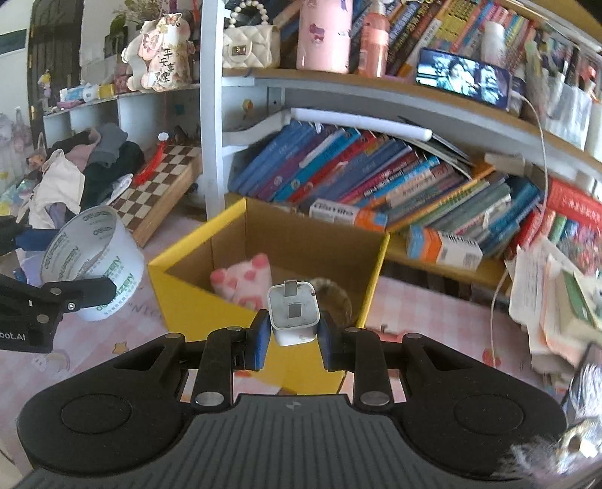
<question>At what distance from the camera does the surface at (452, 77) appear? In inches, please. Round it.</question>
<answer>12 in.</answer>
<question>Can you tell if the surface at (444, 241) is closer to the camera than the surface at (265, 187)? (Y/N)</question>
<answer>Y.</answer>
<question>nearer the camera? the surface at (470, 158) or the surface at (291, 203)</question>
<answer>The surface at (470, 158).</answer>
